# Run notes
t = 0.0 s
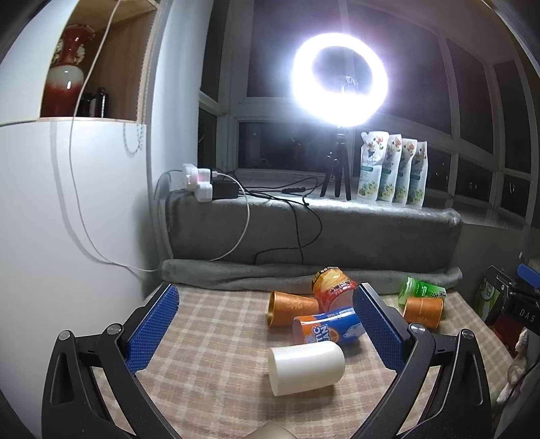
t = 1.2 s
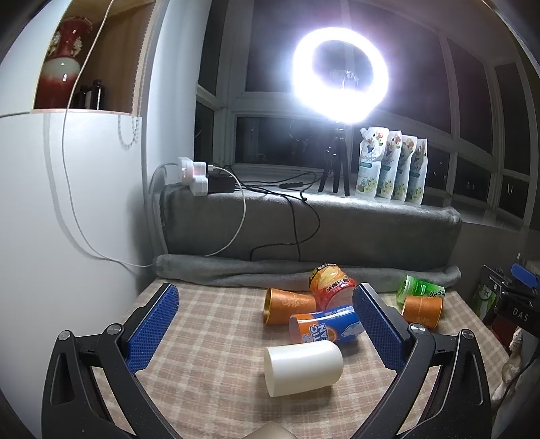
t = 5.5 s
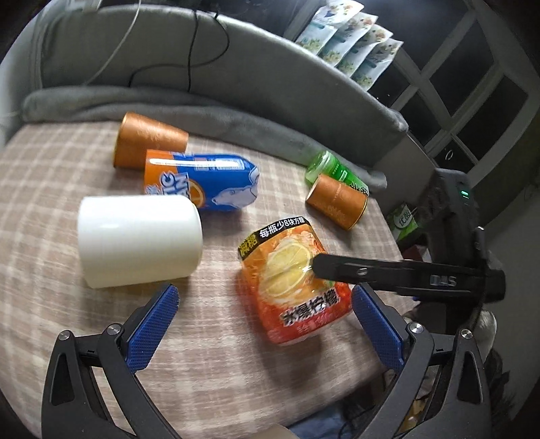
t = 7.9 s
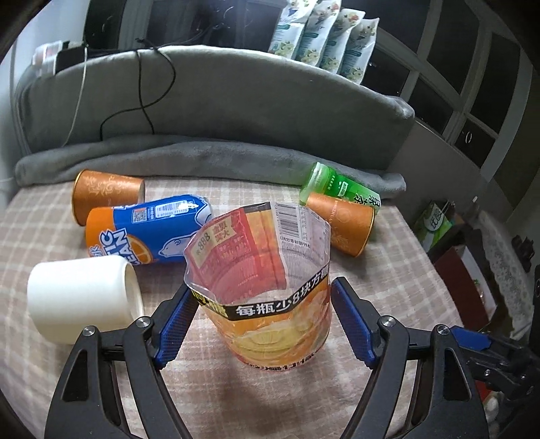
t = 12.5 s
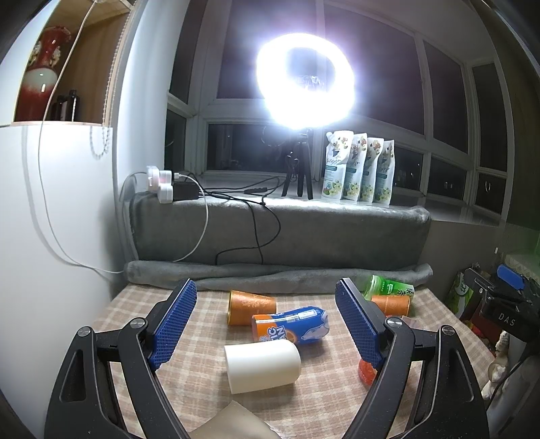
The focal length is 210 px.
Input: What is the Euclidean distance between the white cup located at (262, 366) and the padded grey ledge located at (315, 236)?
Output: 317 mm
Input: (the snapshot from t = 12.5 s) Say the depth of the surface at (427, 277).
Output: 437 mm
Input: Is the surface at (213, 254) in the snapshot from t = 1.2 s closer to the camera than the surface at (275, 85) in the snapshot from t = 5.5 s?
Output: No
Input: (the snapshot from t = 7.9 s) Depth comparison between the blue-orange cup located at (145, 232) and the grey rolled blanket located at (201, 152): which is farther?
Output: The grey rolled blanket
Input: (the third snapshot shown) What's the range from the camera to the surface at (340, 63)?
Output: 408 mm
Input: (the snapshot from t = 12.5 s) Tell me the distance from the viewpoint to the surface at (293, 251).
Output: 476 mm
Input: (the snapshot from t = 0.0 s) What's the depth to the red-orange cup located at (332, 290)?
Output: 351 mm
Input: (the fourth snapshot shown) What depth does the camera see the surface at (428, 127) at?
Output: 1108 mm
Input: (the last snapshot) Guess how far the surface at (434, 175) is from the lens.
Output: 1174 mm
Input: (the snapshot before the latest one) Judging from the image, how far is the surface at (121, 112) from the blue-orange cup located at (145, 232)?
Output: 235 mm
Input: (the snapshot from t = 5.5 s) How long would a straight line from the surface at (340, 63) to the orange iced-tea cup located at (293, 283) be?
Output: 572 mm
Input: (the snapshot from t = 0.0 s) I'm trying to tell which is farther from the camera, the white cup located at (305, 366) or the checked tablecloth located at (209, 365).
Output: The checked tablecloth
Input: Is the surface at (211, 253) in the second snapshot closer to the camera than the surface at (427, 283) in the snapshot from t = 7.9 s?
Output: No
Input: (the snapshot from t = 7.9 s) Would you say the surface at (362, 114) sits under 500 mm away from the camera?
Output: Yes
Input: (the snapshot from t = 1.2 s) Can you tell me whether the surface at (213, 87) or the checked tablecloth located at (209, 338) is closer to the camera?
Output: The checked tablecloth located at (209, 338)
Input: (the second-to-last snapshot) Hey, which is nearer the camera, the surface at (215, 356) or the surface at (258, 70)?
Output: The surface at (215, 356)
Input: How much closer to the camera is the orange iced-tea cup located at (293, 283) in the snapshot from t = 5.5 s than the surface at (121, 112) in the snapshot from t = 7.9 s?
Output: 85 mm
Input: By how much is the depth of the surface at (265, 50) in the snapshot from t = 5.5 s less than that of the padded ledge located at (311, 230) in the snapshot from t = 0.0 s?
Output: 210 mm
